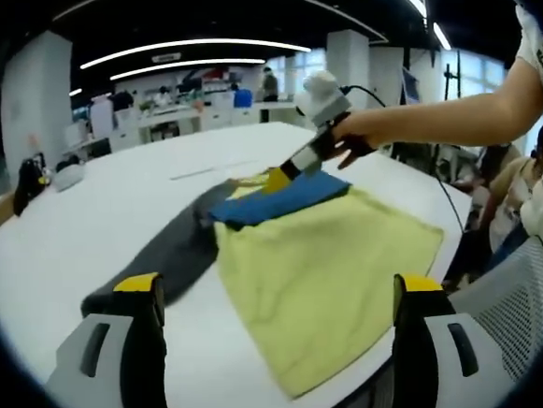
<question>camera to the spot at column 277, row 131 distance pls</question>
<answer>1.008 meters</answer>
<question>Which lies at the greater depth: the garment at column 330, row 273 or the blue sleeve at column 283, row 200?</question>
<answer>the blue sleeve</answer>
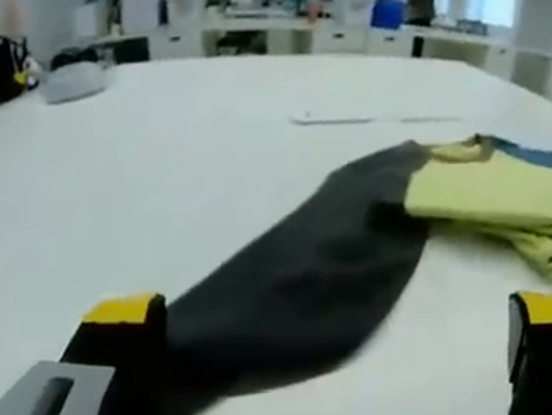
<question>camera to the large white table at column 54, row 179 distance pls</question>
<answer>0.362 meters</answer>
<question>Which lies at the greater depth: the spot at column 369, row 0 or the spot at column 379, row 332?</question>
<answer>the spot at column 369, row 0</answer>
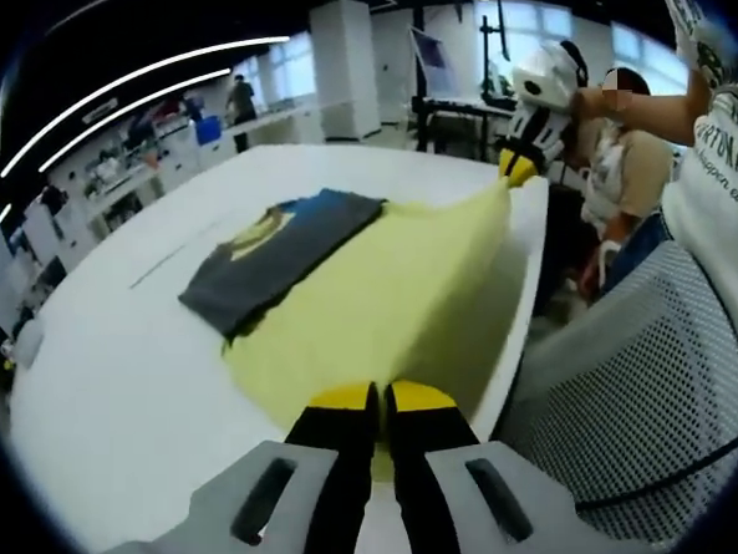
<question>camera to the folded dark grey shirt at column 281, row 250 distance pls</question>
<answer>0.348 meters</answer>
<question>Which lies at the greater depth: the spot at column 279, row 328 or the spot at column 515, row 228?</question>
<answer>the spot at column 515, row 228</answer>
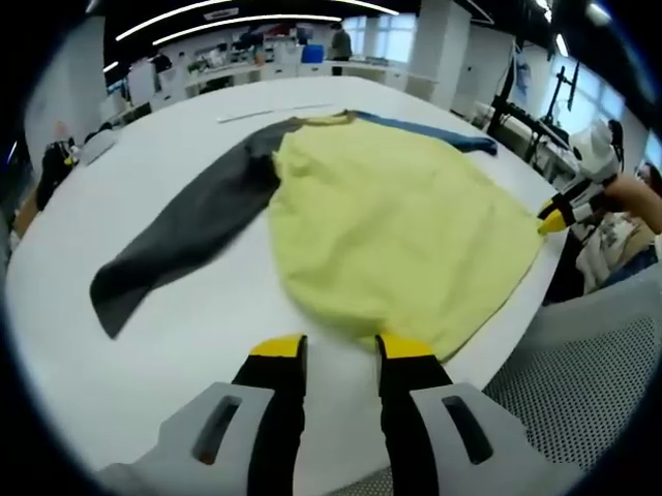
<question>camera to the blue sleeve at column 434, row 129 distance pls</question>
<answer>0.423 meters</answer>
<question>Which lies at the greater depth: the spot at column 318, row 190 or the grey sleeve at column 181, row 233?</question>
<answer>the spot at column 318, row 190</answer>
